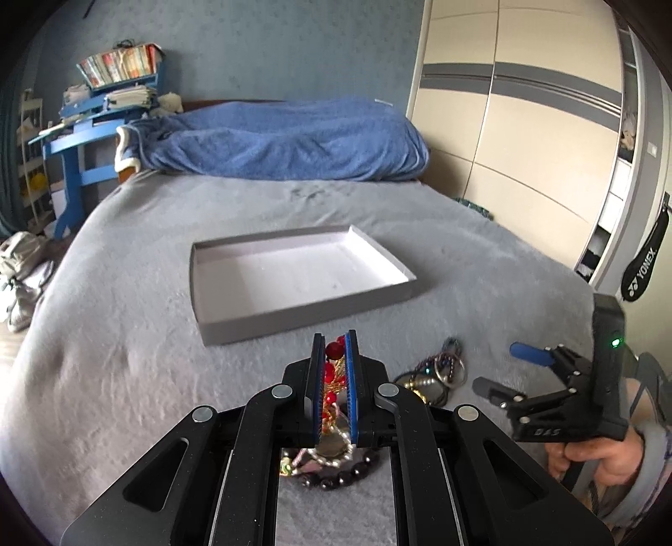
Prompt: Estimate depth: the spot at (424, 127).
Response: 173.4 centimetres or so.

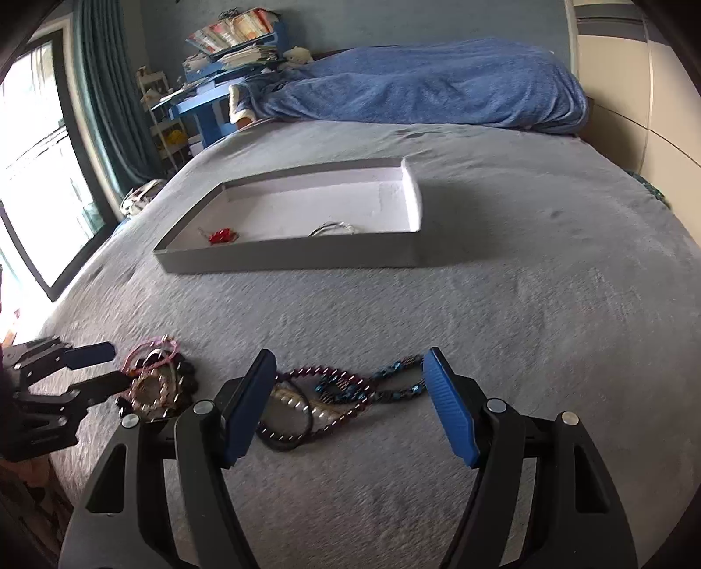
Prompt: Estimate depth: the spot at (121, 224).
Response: 137.8 centimetres or so.

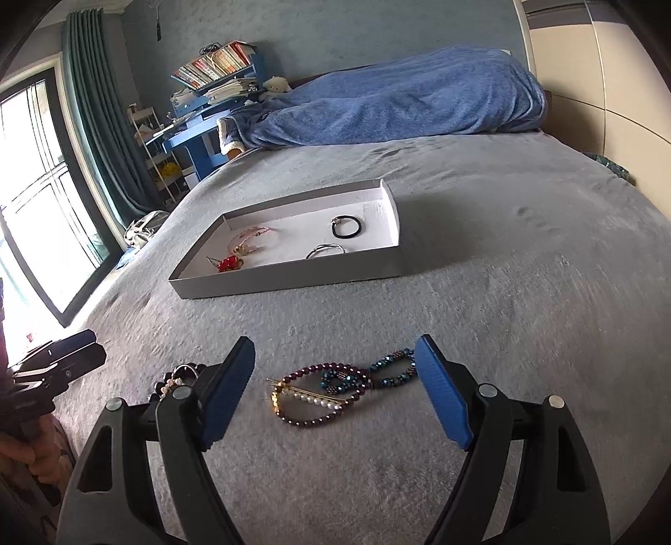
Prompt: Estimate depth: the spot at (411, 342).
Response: 19.3 centimetres or so.

